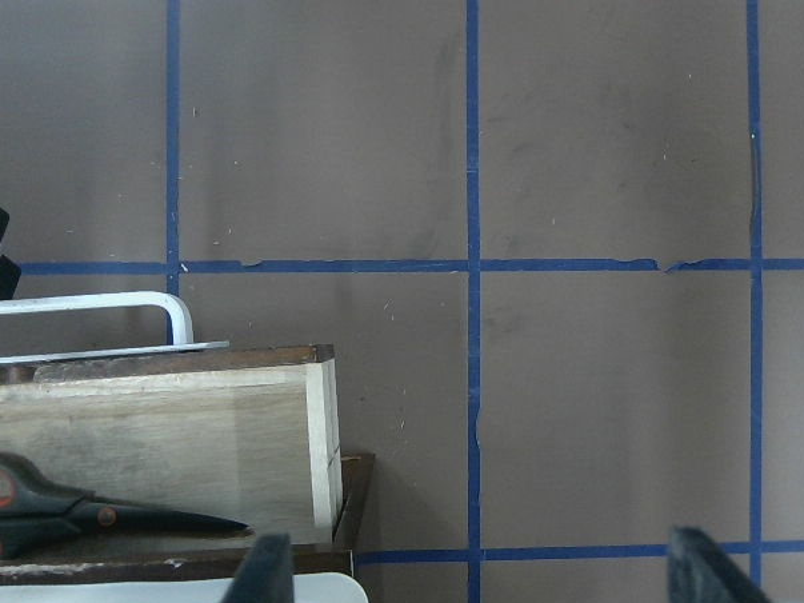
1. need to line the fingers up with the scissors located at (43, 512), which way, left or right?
left
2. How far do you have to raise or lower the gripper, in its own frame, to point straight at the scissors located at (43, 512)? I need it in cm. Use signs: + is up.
-6.8
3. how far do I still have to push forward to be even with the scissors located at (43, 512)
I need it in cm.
17.6
